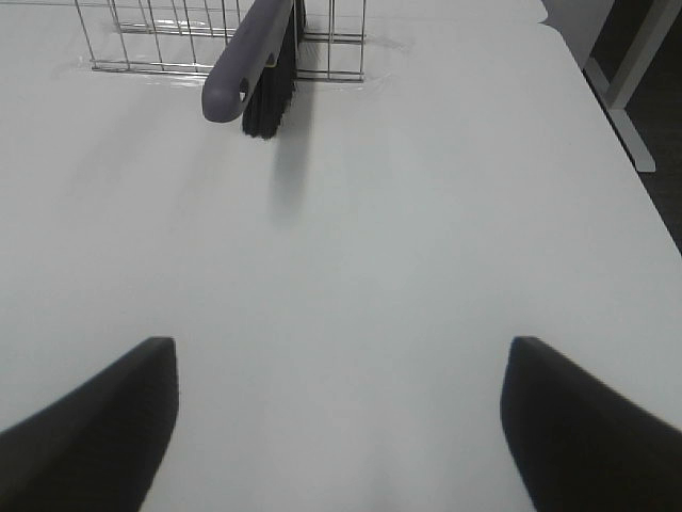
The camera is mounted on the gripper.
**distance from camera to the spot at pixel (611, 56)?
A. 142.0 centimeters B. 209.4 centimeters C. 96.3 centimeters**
B

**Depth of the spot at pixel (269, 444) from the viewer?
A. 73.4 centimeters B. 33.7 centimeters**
B

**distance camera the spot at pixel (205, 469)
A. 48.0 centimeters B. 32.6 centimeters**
B

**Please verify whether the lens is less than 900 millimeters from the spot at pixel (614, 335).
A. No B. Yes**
B

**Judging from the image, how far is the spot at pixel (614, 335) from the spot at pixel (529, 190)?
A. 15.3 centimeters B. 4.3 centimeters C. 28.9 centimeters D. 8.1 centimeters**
A

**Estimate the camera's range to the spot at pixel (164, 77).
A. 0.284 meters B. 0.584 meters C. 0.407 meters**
B

